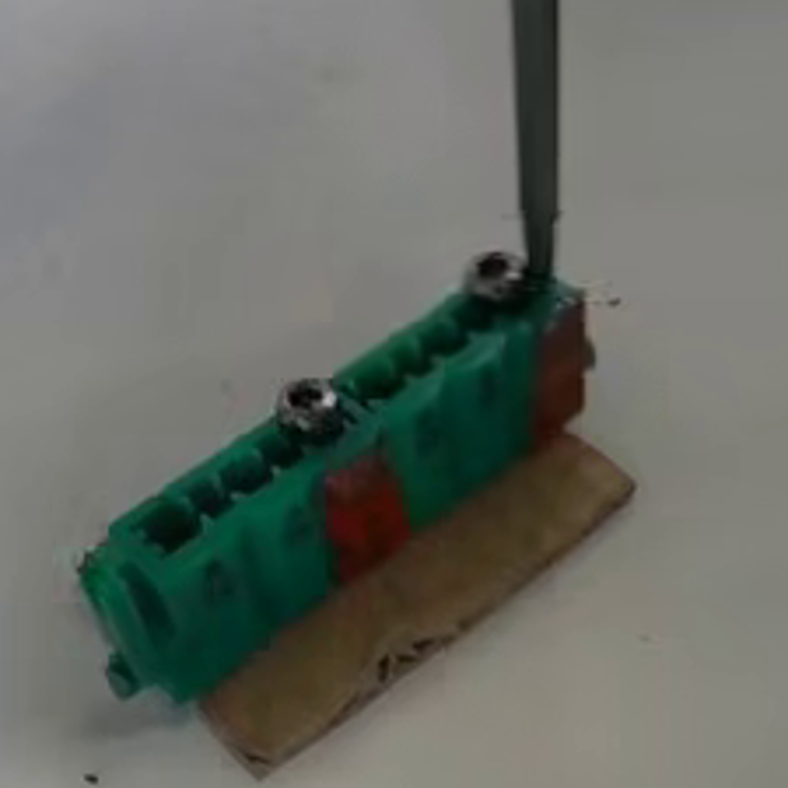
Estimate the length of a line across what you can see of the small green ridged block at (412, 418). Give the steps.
Physical size: about 4.8 cm
Opposite edges: (110, 643), (580, 294)
Size in the image = sqrt((580 - 110)^2 + (643 - 294)^2) = 585 px
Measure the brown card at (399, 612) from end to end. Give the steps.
Physical size: about 4.3 cm
Opposite edges: (220, 742), (606, 463)
Size in the image = sqrt((606 - 220)^2 + (742 - 463)^2) = 476 px
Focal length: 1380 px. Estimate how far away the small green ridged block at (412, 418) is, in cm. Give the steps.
Distance from the camera = focal length * physical size / size in the image = 1380 * 4.8 / 585 = 11.3 cm
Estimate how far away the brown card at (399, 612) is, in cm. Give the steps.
Distance from the camera = focal length * physical size / size in the image = 1380 * 4.3 / 476 = 12.5 cm
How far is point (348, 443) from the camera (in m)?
0.11
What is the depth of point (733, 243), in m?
0.14
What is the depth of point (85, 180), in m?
0.16
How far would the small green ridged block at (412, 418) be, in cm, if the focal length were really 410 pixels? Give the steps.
Distance from the camera = focal length * physical size / size in the image = 410 * 4.8 / 585 = 3.4 cm
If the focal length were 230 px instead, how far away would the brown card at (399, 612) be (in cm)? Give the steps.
Distance from the camera = focal length * physical size / size in the image = 230 * 4.3 / 476 = 2.1 cm
